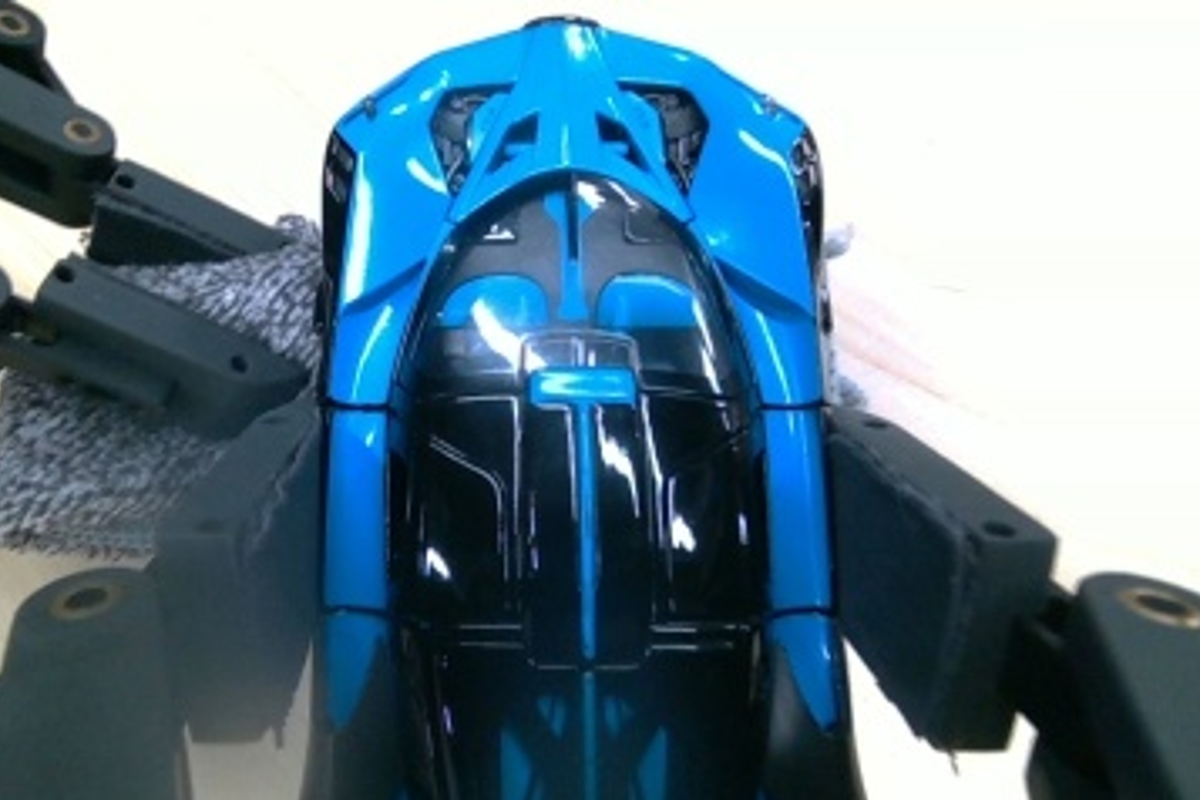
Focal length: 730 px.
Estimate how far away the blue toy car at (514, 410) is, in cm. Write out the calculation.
Real span ~ 5.5 cm
Endpoints: (324, 410), (818, 410)
Apparent span = 818 - 324 = 494 px
Depth = focal length * real span / apparent span = 730 * 5.5 / 494 = 8.1 cm
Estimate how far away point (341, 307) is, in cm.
8.4
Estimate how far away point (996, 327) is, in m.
0.209
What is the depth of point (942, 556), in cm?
6.6
